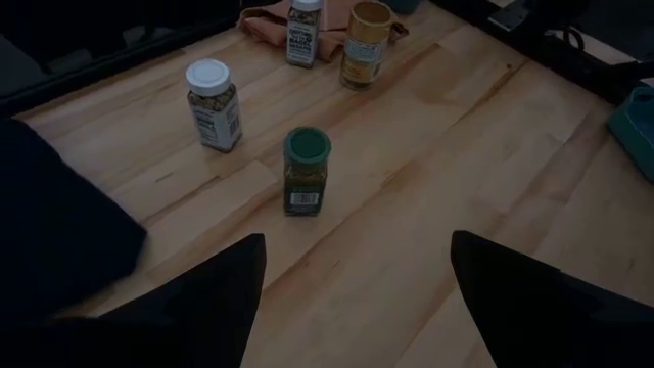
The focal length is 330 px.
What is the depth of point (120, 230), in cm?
34.1
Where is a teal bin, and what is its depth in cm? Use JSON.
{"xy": [632, 118], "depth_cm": 52.3}
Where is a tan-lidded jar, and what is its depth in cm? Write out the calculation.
Location: (369, 29)
Endpoints: (346, 42), (384, 49)
Span in the image = sqrt((384 - 346)^2 + (49 - 42)^2) = 39 px
True span ≈ 5.5 cm
Distance from the camera = focal length * true span / span in the image = 330 * 5.5 / 39 = 46.5 cm
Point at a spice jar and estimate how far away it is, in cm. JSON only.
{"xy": [212, 93], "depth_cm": 34.6}
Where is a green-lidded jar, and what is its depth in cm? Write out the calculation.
Location: (308, 144)
Endpoints: (284, 171), (327, 171)
Span in the image = 327 - 284 = 43 px
True span ≈ 4.1 cm
Distance from the camera = focal length * true span / span in the image = 330 * 4.1 / 43 = 31.5 cm
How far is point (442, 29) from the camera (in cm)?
65.0
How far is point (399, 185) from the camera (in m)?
0.431
